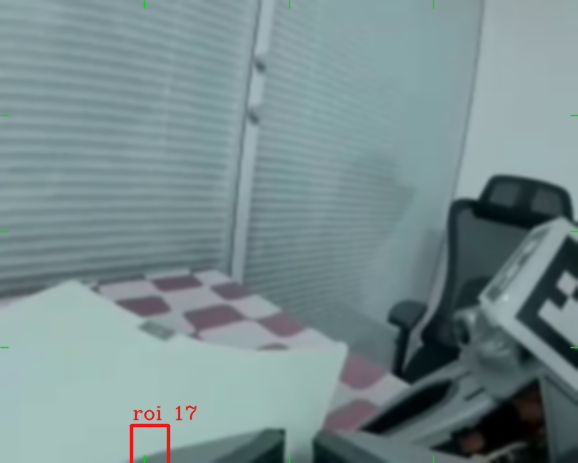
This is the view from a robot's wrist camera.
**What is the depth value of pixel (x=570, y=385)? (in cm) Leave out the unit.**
11.8

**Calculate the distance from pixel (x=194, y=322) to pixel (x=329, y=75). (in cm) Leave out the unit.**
67.8

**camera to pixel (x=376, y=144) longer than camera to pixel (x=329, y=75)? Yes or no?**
yes

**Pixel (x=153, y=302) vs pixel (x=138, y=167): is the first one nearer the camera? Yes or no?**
yes

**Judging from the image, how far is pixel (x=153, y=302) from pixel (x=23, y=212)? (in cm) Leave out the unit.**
26.4

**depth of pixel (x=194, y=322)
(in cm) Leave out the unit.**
46.8

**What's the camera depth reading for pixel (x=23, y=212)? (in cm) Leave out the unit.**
47.6

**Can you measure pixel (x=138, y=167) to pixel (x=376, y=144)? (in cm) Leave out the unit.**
69.3

